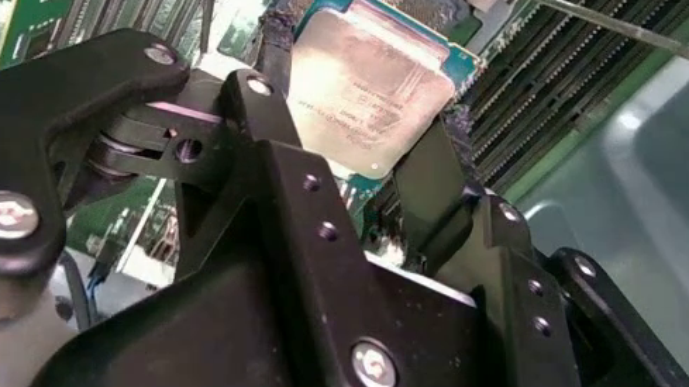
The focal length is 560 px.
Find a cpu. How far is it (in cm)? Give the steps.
Position in the image: (371, 82)
Endpoints: (293, 44), (428, 122)
Size in the image = √((428 - 293)² + (122 - 44)²) = 156 px
True size ≈ 4.2 cm
Distance = focal length · true size / size in the image = 560 · 4.2 / 156 = 15.1 cm
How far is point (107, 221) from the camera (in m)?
0.225
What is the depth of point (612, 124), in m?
0.186
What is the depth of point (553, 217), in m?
0.193
